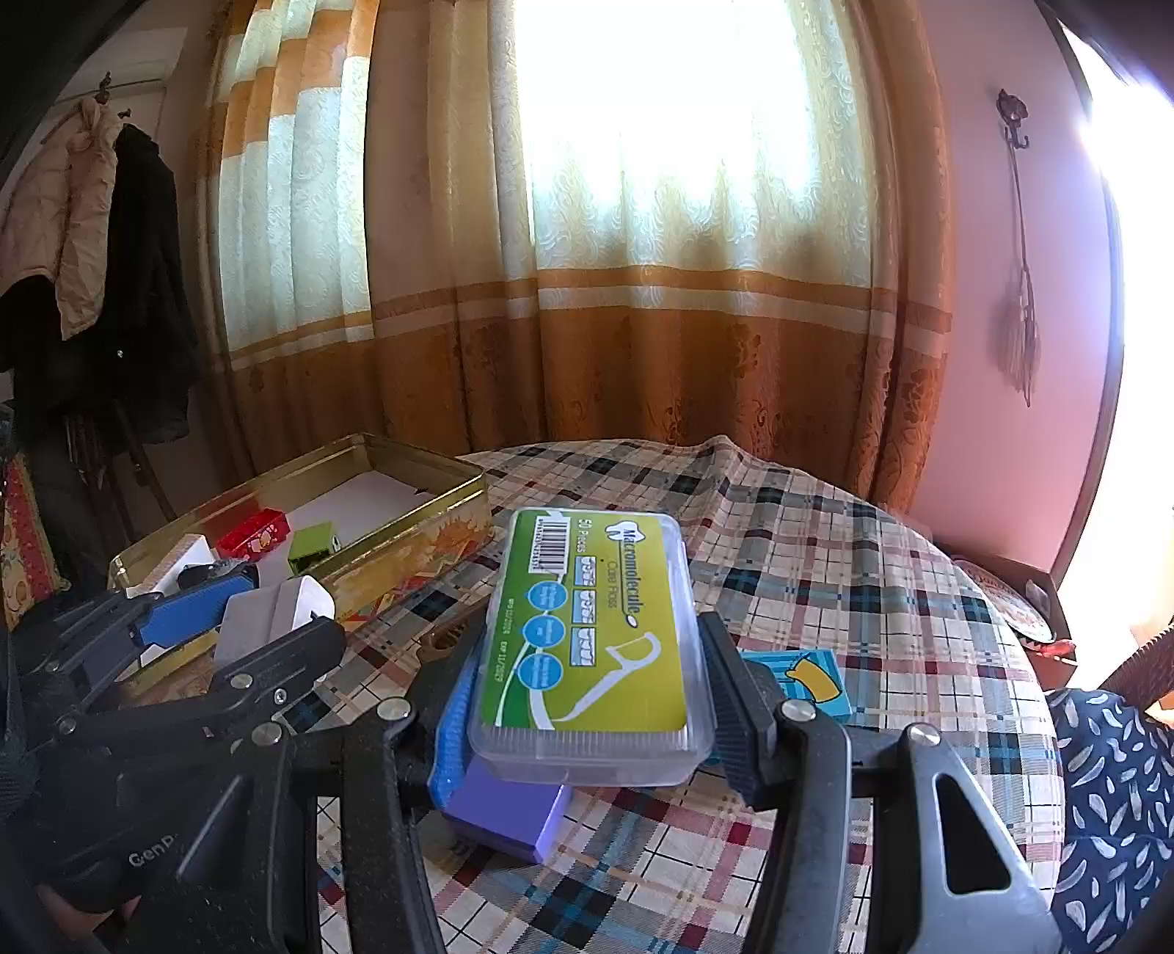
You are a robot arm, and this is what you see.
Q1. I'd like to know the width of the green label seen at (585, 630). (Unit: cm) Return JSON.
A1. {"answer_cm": 4.2}

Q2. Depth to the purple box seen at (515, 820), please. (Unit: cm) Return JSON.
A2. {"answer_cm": 12.9}

